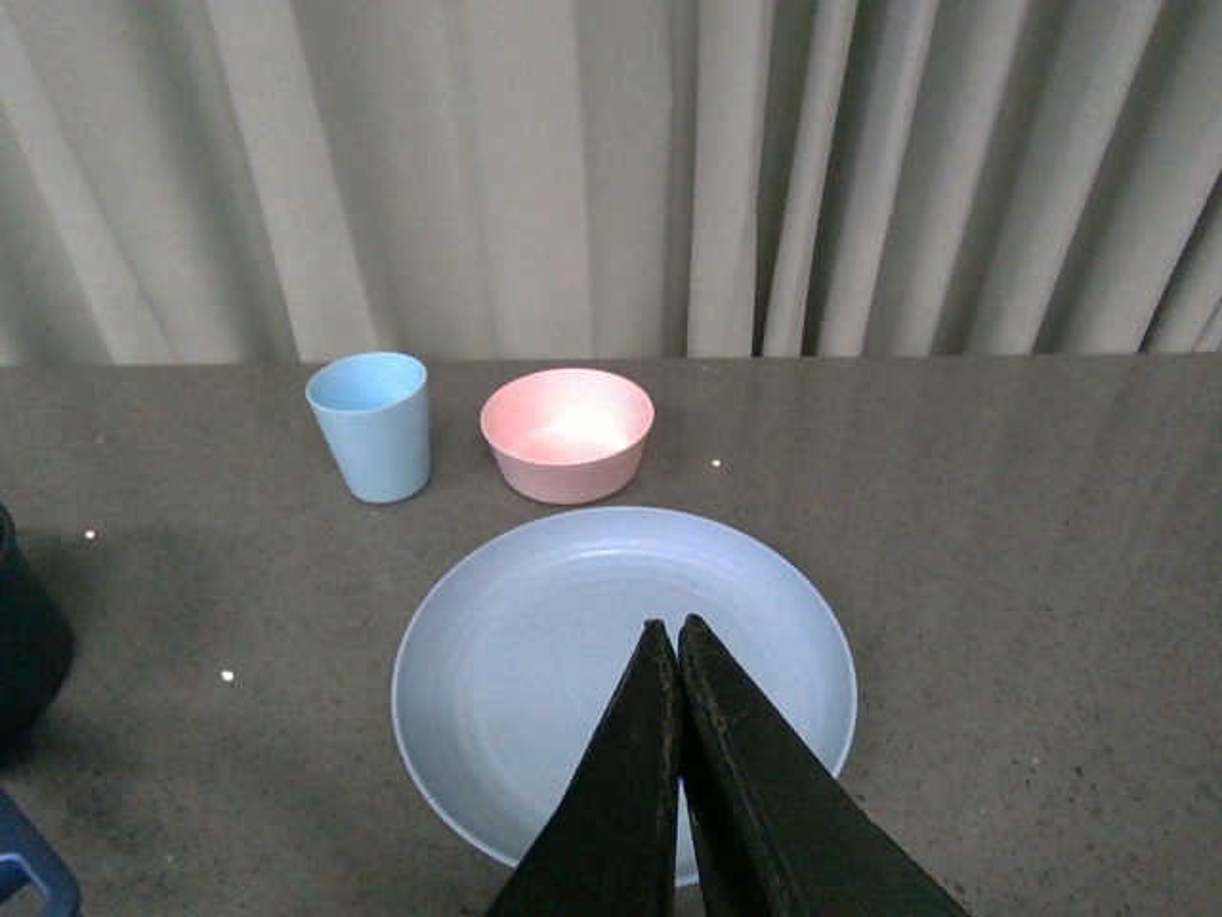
- gripper opening for the cup at pixel [371, 449]: 6.5 cm
- length estimate for the cup at pixel [371, 449]: 10.0 cm
- true distance the bowl at pixel [566, 430] to the plate at pixel [516, 650]: 20.3 cm
